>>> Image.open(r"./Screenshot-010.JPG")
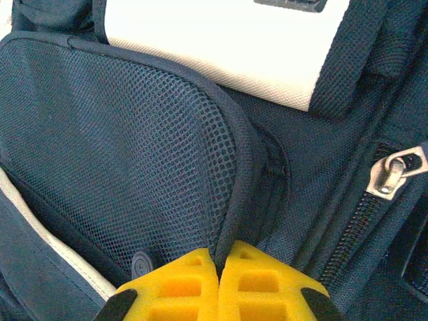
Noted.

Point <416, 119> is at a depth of 8.9 cm.
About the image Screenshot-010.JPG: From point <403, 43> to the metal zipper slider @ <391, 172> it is 4.3 cm.
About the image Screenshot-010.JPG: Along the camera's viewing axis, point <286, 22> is 8.8 cm out.
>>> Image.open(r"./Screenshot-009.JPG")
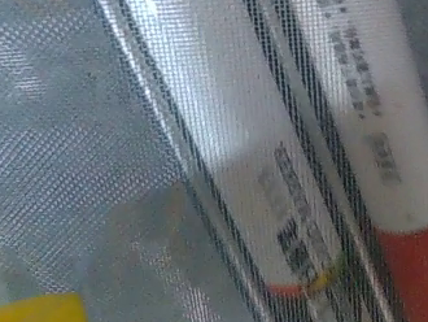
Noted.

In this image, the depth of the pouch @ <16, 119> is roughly 9.4 cm.
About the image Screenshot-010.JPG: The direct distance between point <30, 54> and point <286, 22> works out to 13.6 cm.
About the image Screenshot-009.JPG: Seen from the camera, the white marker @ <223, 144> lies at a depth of 8.9 cm.
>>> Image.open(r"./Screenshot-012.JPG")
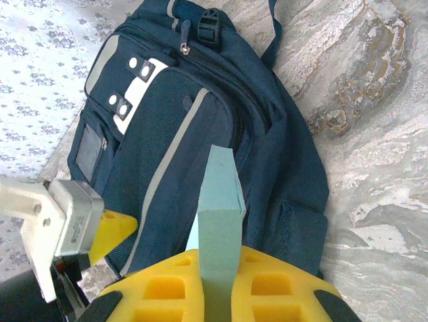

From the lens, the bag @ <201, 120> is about 24.2 cm away.
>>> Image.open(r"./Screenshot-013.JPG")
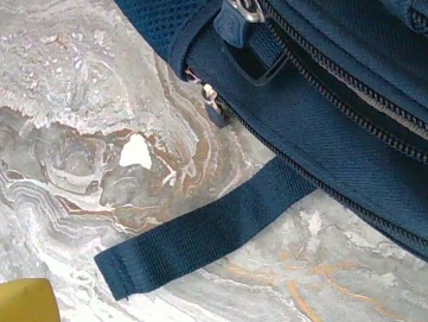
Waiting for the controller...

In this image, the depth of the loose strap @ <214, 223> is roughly 20.9 cm.
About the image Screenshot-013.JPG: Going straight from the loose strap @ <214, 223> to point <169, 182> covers 3.9 cm.
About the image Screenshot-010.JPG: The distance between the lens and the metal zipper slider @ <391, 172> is 9.3 cm.
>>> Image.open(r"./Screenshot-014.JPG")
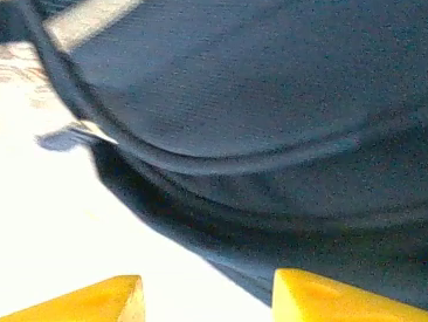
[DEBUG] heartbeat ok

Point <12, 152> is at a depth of 26.8 cm.
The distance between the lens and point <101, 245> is 24.8 cm.
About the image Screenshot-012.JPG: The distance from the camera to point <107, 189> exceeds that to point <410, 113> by 15.6 cm.
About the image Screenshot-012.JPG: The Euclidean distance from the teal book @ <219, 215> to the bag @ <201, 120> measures 18.4 cm.
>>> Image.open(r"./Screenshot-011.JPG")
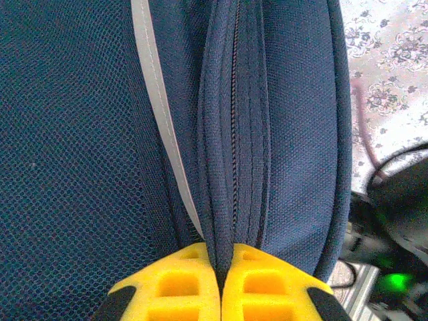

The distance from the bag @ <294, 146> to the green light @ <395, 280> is 17.9 cm.
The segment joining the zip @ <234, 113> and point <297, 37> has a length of 4.3 cm.
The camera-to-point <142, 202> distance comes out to 10.5 cm.
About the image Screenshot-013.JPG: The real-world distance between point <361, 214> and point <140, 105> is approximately 14.7 cm.
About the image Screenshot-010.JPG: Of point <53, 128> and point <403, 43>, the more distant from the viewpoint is point <53, 128>.
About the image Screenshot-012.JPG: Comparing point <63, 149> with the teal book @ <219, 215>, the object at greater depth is point <63, 149>.
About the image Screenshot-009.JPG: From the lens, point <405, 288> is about 9.5 cm away.
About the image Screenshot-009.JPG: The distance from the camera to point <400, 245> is 9.1 cm.
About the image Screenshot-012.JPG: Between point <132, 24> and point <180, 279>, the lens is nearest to point <180, 279>.
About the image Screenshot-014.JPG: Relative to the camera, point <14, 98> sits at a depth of 26.0 cm.
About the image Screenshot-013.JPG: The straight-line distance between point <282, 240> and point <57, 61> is 18.1 cm.
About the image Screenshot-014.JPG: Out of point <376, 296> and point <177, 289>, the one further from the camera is point <177, 289>.
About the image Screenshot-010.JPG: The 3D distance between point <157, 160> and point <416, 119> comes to 9.4 cm.
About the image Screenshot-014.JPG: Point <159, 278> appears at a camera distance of 23.3 cm.
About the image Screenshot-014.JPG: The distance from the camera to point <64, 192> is 25.4 cm.
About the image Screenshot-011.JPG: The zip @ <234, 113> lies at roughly 8.3 cm from the camera.
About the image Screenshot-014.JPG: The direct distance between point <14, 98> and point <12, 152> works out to 3.2 cm.
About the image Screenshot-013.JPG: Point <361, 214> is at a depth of 14.1 cm.
